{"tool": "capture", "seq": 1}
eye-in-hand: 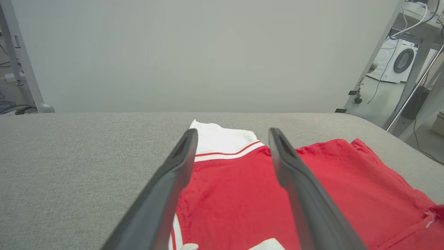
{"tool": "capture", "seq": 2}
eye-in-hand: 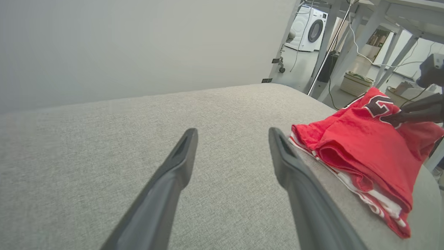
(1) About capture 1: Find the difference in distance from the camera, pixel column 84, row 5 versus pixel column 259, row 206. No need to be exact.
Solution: 22 centimetres
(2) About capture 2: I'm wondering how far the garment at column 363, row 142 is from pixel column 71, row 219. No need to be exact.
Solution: 38 centimetres
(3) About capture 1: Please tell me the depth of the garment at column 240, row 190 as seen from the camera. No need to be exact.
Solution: 26 centimetres
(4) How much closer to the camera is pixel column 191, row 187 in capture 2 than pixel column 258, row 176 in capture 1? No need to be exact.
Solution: 8 centimetres
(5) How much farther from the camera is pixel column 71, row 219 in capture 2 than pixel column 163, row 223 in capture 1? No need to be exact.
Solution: 9 centimetres
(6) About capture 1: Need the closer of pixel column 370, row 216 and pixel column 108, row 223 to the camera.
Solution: pixel column 108, row 223
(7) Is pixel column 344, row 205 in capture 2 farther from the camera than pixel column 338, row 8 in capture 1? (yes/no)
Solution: no
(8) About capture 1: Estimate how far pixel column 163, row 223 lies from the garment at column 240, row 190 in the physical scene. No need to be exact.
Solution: 21 centimetres
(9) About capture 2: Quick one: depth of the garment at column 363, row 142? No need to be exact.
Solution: 28 centimetres
